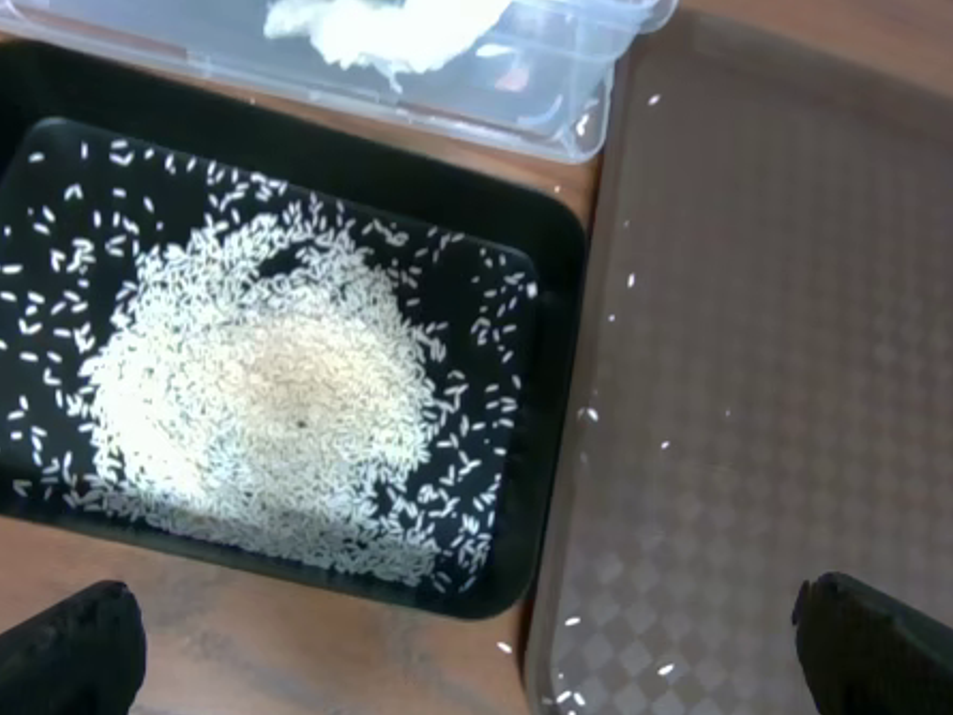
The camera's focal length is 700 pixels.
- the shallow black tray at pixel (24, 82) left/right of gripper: left
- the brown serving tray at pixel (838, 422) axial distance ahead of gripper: 24 cm
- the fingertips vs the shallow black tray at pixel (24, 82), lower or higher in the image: lower
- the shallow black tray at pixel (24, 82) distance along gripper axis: 25 cm
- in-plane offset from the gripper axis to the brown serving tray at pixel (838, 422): right: 19 cm, down: 11 cm
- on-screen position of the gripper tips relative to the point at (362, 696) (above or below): above
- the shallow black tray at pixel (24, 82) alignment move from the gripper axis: left: 19 cm, up: 5 cm
